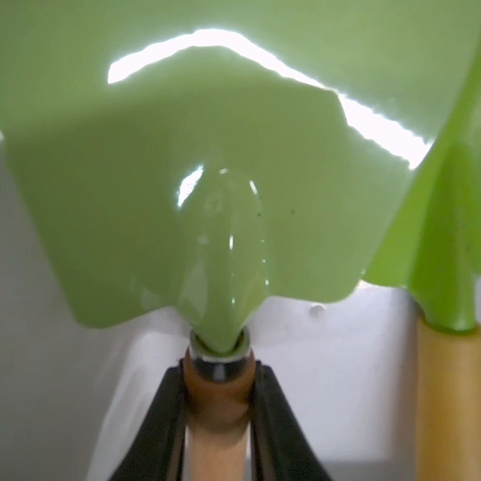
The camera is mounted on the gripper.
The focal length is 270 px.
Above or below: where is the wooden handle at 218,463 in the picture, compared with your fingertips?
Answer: below
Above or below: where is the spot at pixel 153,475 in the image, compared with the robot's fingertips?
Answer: below
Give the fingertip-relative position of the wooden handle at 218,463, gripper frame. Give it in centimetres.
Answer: 0.2 cm right; 1.0 cm down; 1.8 cm back
